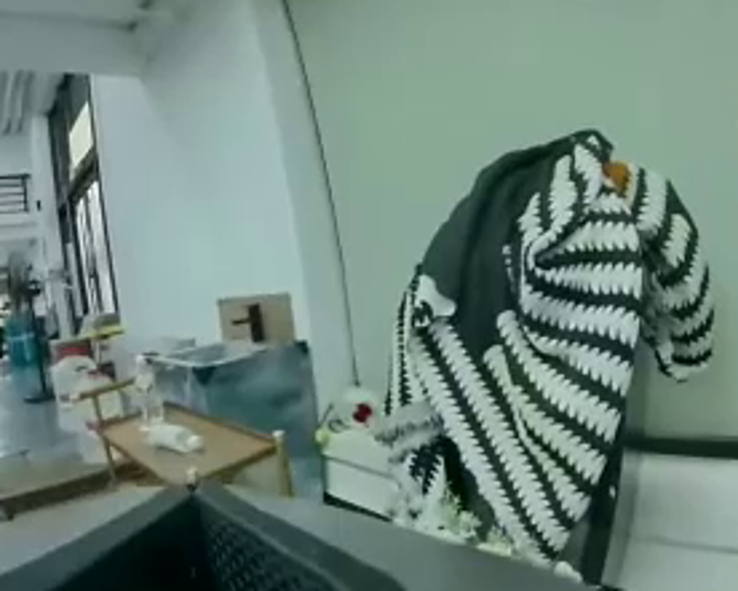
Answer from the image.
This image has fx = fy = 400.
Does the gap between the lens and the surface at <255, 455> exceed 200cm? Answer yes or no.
no
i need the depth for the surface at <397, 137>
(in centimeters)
Estimated at 151.6cm.
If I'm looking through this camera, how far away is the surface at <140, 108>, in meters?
I'd estimate 2.307m.
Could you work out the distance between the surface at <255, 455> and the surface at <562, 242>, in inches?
Close to 28.1in.
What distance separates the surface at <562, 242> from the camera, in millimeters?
About 658mm from the camera.
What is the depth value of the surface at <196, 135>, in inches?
It's roughly 76.4in from the lens.
